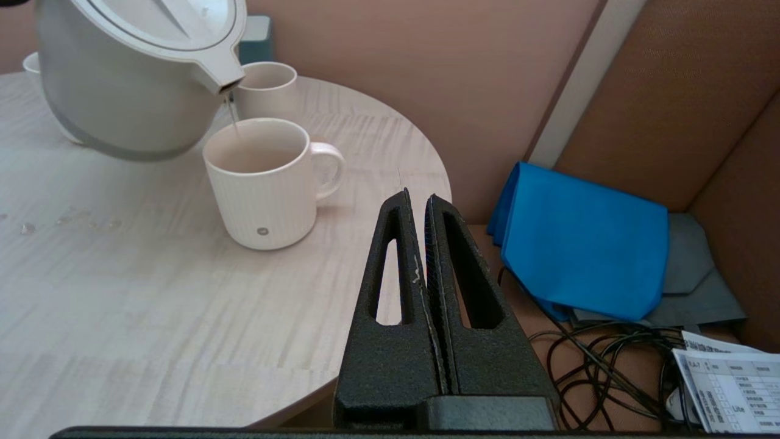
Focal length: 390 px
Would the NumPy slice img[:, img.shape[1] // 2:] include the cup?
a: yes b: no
b
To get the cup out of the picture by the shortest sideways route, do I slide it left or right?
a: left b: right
a
